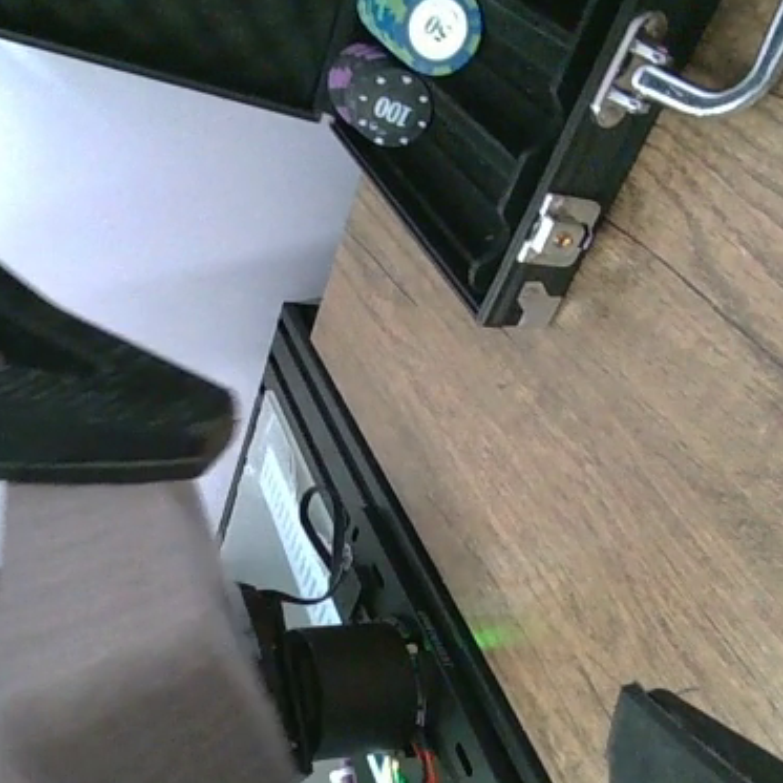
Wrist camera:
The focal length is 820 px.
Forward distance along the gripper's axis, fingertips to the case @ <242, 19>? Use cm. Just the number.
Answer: 42.0
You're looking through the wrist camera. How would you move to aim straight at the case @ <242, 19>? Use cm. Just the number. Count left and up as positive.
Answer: 3.6, 9.1
